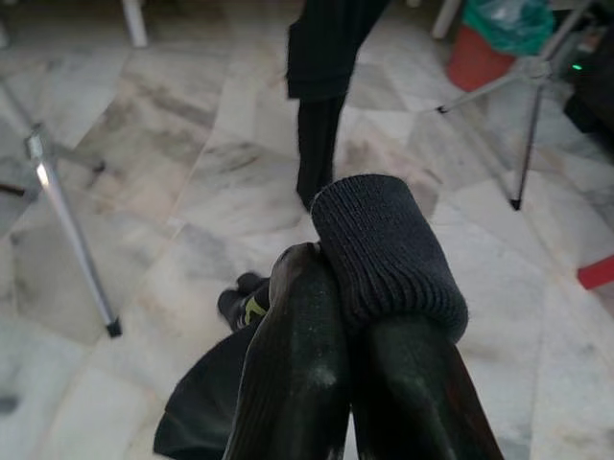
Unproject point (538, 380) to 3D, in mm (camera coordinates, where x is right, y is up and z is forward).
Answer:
(509, -345, 866)

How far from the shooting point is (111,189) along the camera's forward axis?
37.56 inches

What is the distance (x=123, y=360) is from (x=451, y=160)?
1.02 m

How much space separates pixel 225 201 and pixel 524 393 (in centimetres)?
82.2

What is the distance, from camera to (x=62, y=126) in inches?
40.66

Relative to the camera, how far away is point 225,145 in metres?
1.09

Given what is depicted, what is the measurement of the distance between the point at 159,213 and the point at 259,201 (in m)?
0.24

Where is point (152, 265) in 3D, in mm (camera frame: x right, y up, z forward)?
(-360, -85, 866)

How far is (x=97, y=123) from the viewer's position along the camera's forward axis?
3.478 feet

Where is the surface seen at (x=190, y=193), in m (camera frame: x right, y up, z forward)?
(-0.309, 0.089, 0.982)

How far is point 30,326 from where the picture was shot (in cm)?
76.2

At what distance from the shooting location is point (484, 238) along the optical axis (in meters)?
1.05

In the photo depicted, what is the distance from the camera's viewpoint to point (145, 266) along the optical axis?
86.2cm

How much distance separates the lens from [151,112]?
1.11 metres

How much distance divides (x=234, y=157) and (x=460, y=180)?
2.168ft

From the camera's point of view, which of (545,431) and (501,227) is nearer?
(545,431)

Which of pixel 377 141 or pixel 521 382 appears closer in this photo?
pixel 521 382

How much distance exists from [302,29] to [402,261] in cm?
51.2

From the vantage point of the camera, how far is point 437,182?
1.13m

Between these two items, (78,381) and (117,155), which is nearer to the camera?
(78,381)

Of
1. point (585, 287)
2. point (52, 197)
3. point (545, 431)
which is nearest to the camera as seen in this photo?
point (52, 197)

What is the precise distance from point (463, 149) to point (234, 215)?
753 millimetres

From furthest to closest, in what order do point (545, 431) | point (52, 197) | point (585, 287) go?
point (585, 287) > point (545, 431) > point (52, 197)
